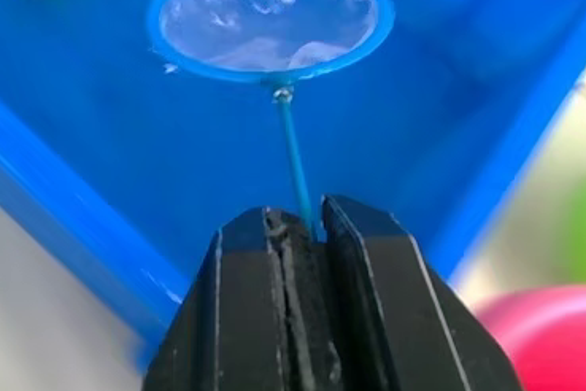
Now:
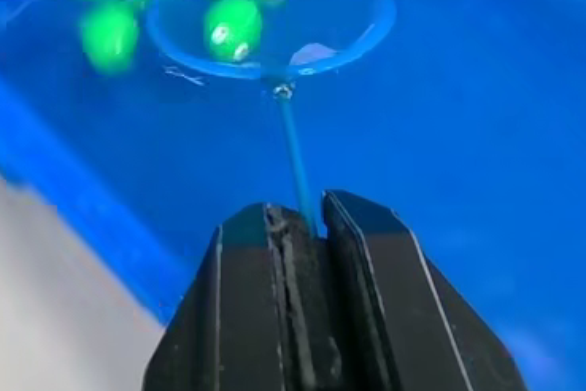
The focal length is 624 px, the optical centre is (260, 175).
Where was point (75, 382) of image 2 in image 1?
out of view
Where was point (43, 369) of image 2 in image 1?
out of view
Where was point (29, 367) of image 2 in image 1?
out of view
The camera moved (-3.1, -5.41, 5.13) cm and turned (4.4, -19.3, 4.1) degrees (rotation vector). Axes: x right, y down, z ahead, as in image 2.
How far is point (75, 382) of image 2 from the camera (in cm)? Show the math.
Same point in image 1: out of view, so can't triangulate
Depth ≈ 16.3 cm
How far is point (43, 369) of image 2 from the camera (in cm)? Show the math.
Same point in image 1: out of view, so can't triangulate
Depth ≈ 16.5 cm
